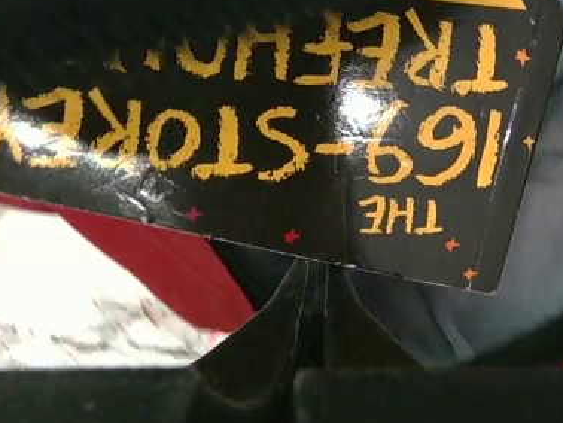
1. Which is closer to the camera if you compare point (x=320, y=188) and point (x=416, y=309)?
Point (x=320, y=188)
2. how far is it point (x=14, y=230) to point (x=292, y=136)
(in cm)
19 cm
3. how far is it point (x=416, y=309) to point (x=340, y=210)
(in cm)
7 cm
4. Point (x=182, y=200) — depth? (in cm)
12 cm
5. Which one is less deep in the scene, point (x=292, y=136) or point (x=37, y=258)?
Point (x=292, y=136)
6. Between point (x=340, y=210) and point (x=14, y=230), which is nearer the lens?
Point (x=340, y=210)
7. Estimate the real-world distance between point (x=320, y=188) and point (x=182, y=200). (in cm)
3 cm
